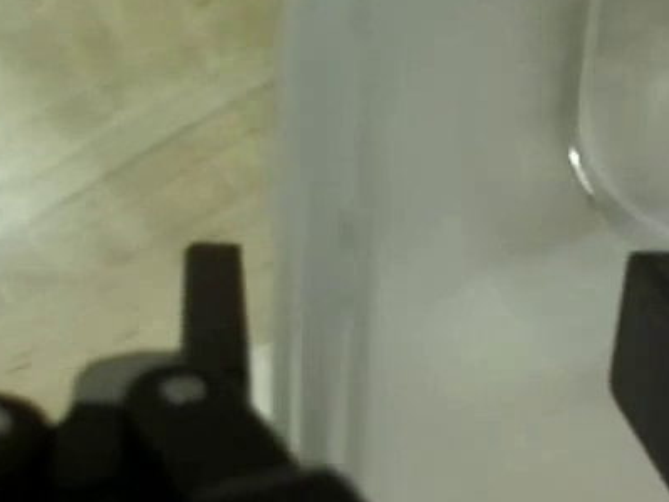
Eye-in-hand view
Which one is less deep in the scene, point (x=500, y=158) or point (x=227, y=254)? point (x=227, y=254)
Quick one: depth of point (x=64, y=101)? 0.211 m
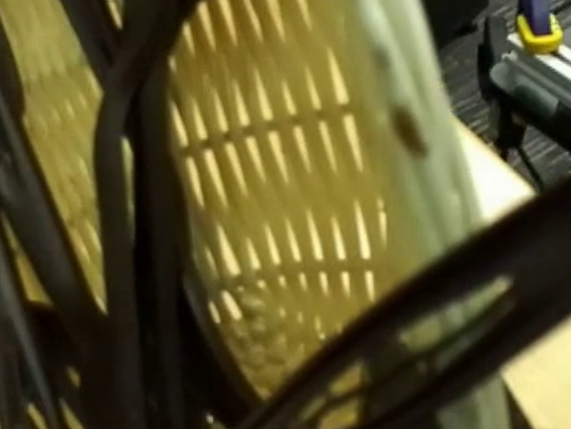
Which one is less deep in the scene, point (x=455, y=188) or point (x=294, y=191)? point (x=455, y=188)
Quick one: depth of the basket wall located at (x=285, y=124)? 0.181 m
